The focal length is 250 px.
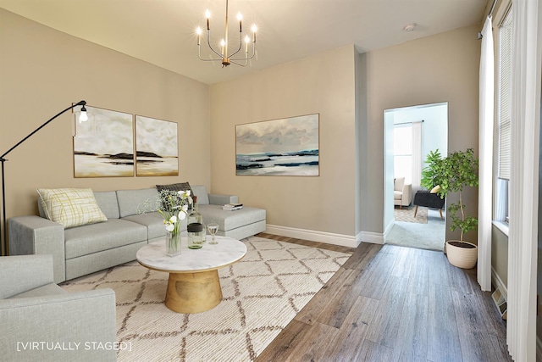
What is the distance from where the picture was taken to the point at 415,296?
91.0 inches

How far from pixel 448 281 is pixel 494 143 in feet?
4.81

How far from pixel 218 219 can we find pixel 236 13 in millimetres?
2610

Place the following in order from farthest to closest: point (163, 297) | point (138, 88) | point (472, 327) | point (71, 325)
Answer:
point (138, 88) > point (163, 297) > point (472, 327) > point (71, 325)

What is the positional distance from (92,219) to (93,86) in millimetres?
1884

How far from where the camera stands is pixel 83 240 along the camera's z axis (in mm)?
2564

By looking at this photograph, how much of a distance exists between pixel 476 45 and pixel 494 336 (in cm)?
325

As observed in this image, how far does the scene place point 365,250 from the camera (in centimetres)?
357

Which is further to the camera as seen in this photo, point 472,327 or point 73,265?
point 73,265

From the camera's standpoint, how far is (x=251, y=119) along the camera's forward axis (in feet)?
15.4

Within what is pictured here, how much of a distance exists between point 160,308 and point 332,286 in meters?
1.58

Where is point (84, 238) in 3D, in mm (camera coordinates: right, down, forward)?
(-1891, 583, 2574)

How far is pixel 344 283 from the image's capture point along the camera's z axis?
258 centimetres

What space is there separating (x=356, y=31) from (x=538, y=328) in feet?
11.0

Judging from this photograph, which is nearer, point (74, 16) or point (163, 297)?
point (163, 297)

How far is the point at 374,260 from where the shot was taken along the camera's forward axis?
3.19 meters

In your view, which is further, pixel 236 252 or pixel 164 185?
pixel 164 185

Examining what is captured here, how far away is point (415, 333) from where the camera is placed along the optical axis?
1.79 m

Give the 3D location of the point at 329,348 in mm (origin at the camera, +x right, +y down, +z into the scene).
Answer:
(383, 1086, 1654)

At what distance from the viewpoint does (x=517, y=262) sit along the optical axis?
4.89ft

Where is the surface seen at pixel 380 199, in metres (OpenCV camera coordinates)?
(1.65, 0.28, 3.83)

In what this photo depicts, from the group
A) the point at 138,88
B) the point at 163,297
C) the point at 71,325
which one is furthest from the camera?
the point at 138,88

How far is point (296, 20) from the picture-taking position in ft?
9.86
